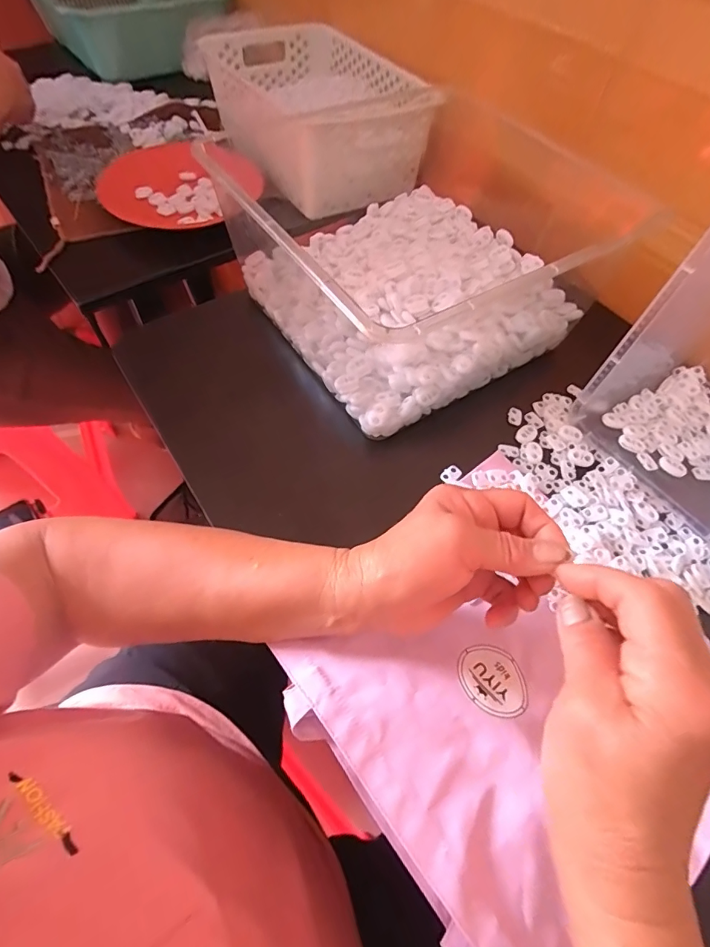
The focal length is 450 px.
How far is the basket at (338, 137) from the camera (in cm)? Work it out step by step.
Opposite edges: (214, 99), (442, 99)
True size: about 31.1 cm
Size in pixels = 442 - 214 = 228 px
Distance from the camera = focal length * true size / size in pixels = 450 * 31.1 / 228 = 61.4 cm
